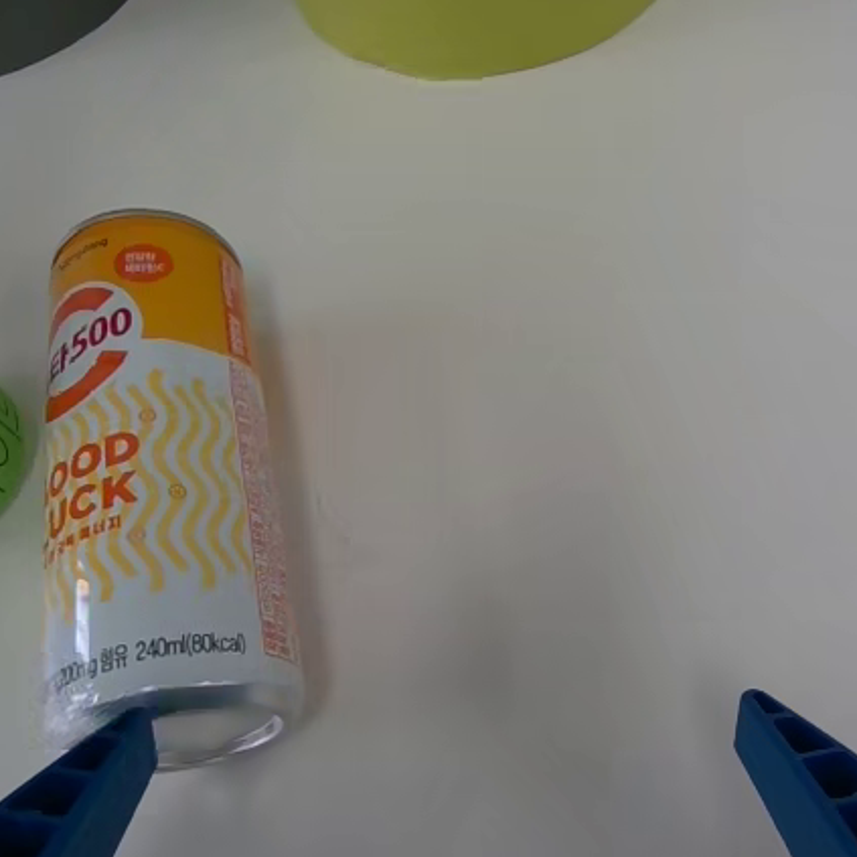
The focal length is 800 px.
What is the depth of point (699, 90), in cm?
28.1
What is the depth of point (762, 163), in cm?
26.2
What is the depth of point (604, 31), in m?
0.294
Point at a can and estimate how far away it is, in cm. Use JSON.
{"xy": [165, 541], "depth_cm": 16.0}
